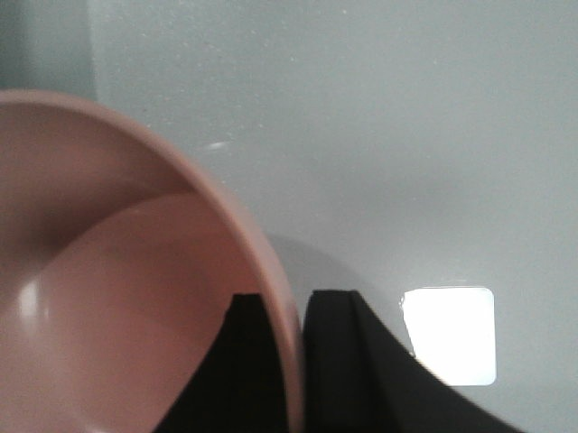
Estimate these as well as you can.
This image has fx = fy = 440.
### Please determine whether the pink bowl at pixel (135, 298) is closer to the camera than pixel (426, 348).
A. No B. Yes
B

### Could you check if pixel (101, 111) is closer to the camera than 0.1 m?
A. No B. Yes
A

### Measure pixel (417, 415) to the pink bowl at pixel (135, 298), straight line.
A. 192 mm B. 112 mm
B

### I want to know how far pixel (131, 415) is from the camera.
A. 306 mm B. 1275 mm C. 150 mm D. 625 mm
C

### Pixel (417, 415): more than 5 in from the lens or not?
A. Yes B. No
B

